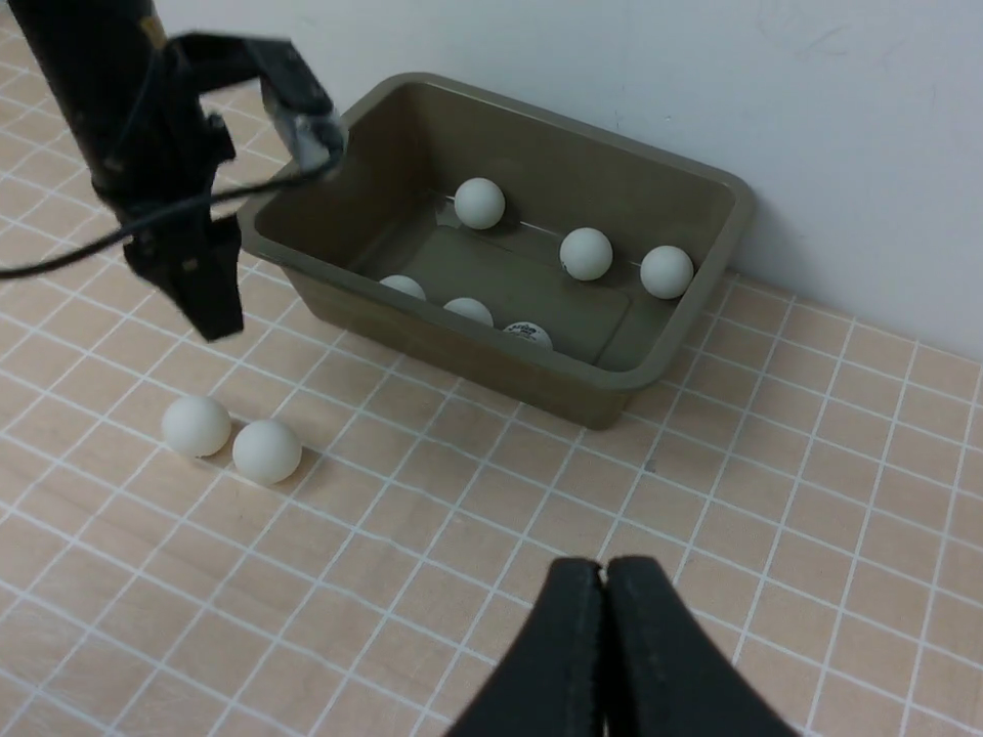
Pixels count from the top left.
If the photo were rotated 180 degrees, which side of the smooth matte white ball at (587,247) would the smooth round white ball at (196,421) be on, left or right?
right
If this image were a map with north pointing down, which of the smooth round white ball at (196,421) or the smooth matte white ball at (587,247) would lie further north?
the smooth round white ball
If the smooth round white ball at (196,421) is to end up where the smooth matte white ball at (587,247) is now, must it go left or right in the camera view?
right
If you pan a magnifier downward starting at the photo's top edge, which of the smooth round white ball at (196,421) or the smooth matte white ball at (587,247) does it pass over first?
the smooth matte white ball
